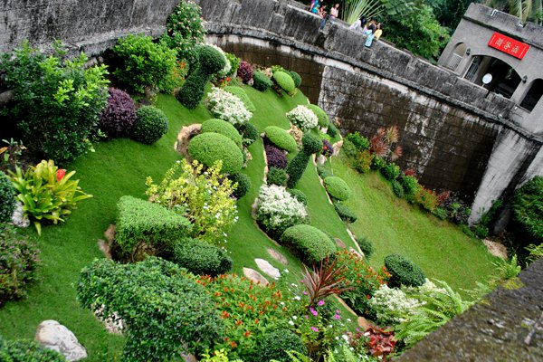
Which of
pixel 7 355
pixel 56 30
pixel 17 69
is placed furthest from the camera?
pixel 56 30

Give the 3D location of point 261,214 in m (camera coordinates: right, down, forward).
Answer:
(-0.20, 0.71, 9.03)

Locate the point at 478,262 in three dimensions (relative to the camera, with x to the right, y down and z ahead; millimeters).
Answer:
(8968, 3552, 18281)

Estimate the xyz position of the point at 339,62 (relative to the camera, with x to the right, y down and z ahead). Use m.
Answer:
(2.96, -5.11, 18.25)

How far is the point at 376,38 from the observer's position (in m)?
19.2

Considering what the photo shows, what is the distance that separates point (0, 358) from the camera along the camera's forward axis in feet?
8.75

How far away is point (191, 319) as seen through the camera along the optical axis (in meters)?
3.72

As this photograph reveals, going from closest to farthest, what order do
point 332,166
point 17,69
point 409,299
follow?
point 17,69 < point 409,299 < point 332,166

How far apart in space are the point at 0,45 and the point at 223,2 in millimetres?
8351

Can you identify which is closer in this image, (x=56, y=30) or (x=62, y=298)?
(x=62, y=298)

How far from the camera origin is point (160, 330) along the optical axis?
367 centimetres

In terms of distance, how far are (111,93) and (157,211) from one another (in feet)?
8.64

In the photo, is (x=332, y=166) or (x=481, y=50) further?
(x=481, y=50)

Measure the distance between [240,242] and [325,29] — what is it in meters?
12.6

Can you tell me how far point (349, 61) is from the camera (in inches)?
720

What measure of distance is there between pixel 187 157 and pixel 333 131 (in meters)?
9.90

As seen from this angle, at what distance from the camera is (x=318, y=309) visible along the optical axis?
238 inches

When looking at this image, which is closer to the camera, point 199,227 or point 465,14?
point 199,227

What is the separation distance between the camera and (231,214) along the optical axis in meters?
7.06

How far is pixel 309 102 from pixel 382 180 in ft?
15.6

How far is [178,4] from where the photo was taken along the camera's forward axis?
10.2 metres

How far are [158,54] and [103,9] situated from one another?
47.2 inches

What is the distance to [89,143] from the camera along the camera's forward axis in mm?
6160
